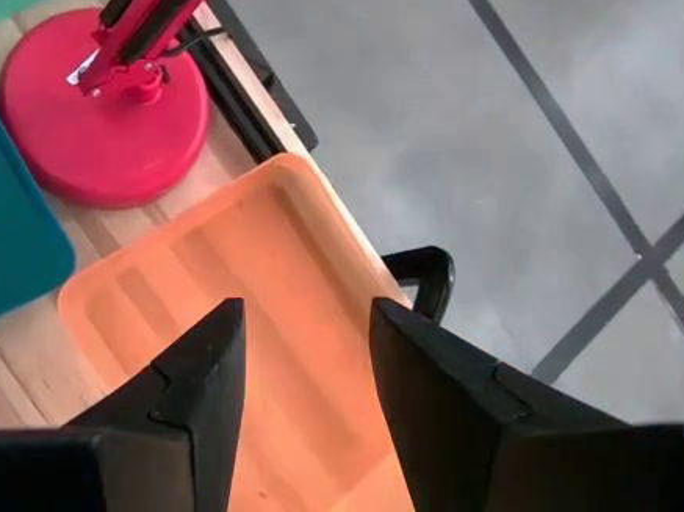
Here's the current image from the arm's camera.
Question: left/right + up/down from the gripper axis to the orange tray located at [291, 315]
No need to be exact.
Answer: 1 centimeter to the right; 14 centimeters down.

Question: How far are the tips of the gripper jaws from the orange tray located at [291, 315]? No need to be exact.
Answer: 29 centimeters.

